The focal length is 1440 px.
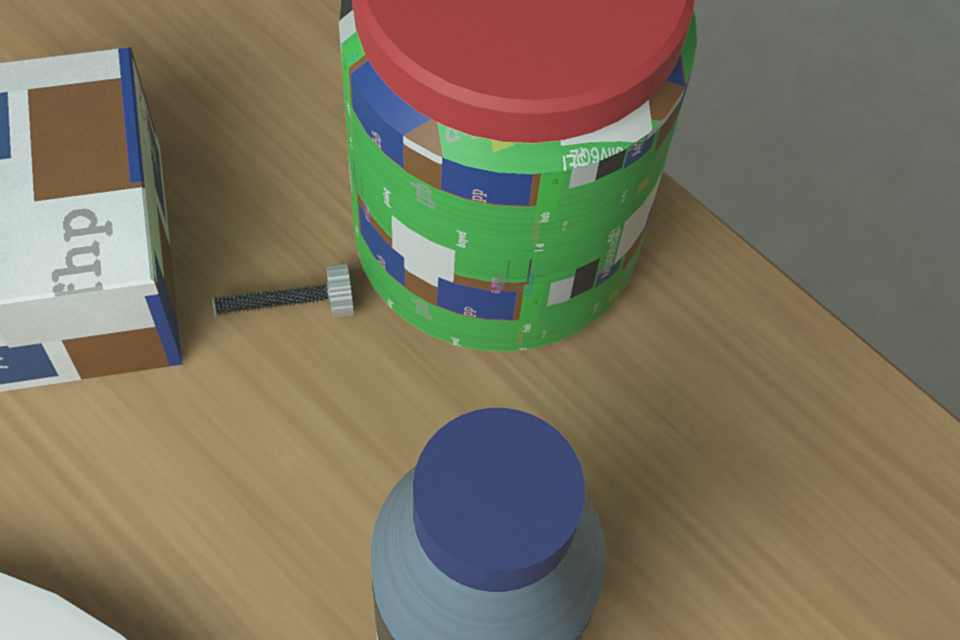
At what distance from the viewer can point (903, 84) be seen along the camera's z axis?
1328 mm

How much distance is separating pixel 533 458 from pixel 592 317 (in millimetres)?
145

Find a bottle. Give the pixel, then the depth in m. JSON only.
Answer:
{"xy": [489, 537], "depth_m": 0.247}

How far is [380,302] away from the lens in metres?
0.405

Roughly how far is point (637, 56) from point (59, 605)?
0.608ft

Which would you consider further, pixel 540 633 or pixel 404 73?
pixel 404 73

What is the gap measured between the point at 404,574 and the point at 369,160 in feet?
0.365

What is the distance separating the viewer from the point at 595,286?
37.5cm

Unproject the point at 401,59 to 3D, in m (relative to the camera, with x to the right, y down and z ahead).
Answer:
(-0.016, -0.054, 0.300)

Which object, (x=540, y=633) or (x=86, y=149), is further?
(x=86, y=149)

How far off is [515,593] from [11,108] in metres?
0.197

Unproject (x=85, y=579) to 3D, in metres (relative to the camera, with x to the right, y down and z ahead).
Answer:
(-0.100, 0.066, 0.366)

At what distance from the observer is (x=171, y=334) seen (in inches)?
14.79

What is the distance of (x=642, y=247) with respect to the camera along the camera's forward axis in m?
0.416

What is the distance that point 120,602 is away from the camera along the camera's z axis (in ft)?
1.194

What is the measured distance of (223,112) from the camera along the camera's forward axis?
43.1 centimetres

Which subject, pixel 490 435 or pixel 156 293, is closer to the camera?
pixel 490 435

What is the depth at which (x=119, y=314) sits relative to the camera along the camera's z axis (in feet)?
1.184
